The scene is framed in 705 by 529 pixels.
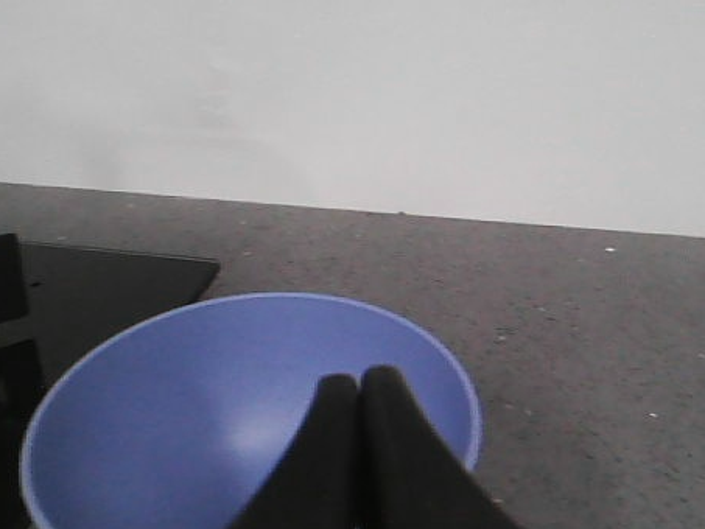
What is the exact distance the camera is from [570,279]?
47.9cm

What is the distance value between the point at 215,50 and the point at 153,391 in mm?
303

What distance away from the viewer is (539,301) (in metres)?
0.457

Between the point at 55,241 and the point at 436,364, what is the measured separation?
342 mm

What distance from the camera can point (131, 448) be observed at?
312 millimetres

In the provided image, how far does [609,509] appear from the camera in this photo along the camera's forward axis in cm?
31.7

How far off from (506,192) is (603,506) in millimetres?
283

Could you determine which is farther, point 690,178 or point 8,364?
point 690,178

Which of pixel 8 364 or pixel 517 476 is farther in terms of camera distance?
pixel 8 364

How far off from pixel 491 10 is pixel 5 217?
0.374 metres

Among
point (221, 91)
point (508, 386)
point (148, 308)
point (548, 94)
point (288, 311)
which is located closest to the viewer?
point (288, 311)

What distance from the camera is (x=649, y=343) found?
1.375 feet

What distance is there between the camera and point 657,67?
495mm

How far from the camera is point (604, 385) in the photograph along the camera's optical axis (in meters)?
0.388

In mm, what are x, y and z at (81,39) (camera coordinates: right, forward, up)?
(-198, 555, 165)

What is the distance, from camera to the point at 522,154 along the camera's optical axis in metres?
0.540

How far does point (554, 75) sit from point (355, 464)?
467mm

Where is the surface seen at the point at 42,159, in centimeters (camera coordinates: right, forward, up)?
(-24.6, 60.9, 8.4)

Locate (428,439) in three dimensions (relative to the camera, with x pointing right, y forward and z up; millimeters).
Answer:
(9, 92, -21)

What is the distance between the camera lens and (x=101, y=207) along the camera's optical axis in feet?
1.891

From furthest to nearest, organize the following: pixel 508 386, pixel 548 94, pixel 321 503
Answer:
pixel 548 94
pixel 508 386
pixel 321 503

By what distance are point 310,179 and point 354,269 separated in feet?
0.383

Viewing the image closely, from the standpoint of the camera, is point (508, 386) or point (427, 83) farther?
point (427, 83)
